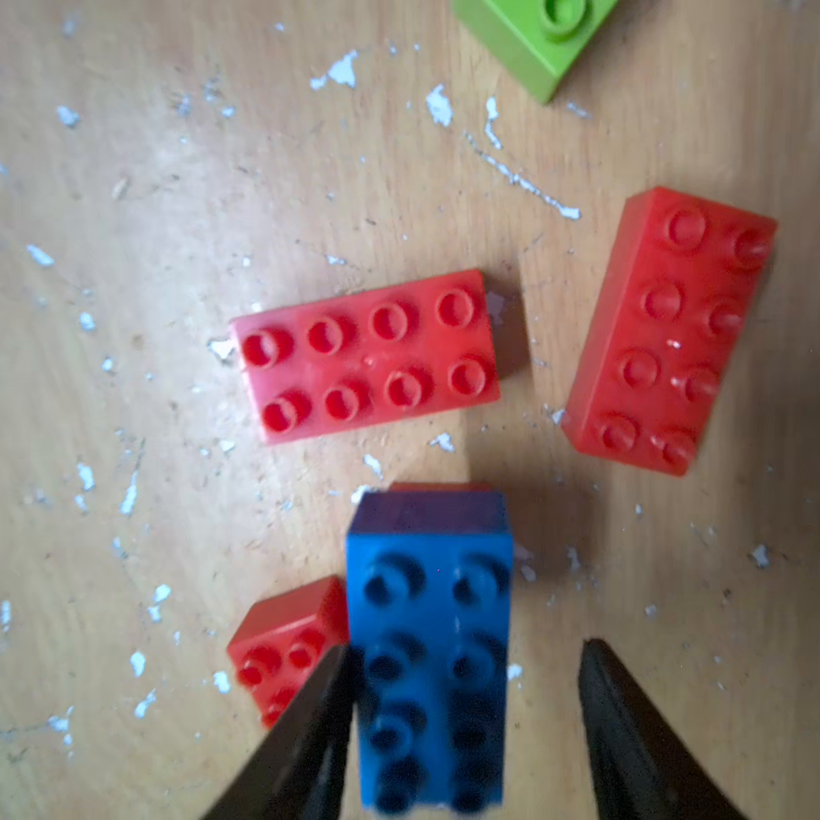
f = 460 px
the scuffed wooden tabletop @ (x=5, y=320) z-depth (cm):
13.1
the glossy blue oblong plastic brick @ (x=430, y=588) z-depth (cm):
8.6
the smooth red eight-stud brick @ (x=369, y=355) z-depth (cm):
11.4
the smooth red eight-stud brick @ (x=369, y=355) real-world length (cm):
6.2
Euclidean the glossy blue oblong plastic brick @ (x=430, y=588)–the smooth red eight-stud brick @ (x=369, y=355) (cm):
5.4
